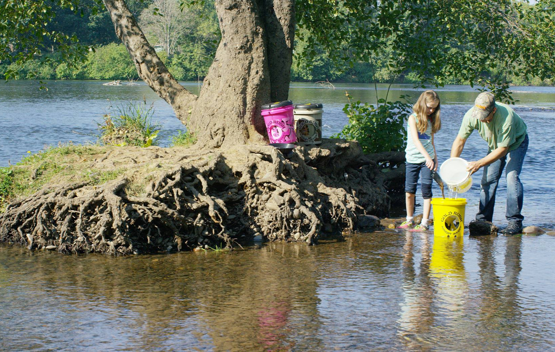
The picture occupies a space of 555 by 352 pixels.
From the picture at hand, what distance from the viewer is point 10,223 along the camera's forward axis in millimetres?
14281

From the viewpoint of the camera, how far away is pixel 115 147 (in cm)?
1825

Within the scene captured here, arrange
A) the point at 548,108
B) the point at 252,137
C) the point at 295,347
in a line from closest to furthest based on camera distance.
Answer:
the point at 295,347, the point at 252,137, the point at 548,108

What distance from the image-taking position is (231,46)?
701 inches

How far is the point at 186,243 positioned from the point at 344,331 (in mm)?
5334

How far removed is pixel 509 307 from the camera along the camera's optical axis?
970cm

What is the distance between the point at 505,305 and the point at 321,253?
12.9 feet

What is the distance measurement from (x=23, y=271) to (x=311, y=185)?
5372 millimetres

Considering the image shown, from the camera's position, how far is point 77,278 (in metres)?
11.5

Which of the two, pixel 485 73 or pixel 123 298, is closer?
pixel 123 298

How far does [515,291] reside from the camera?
10.5 meters

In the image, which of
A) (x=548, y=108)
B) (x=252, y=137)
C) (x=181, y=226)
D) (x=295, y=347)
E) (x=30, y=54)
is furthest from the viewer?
(x=548, y=108)

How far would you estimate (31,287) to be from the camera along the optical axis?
1091cm

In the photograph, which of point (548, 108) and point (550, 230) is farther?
point (548, 108)

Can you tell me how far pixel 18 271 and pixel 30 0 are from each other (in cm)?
1047

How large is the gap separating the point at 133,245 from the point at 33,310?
147 inches

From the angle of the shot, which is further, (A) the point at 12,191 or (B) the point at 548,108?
(B) the point at 548,108

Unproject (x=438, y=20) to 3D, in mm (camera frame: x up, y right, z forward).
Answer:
(3233, 3357, 23828)

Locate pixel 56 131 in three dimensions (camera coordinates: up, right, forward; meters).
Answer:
(1.59, -7.99, 41.31)

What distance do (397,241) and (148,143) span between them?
6.77m

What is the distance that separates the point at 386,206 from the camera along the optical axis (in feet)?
61.7

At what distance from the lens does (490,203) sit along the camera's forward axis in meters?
15.5

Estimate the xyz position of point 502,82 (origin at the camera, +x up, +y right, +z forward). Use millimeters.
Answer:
(1973, 4753, 24156)
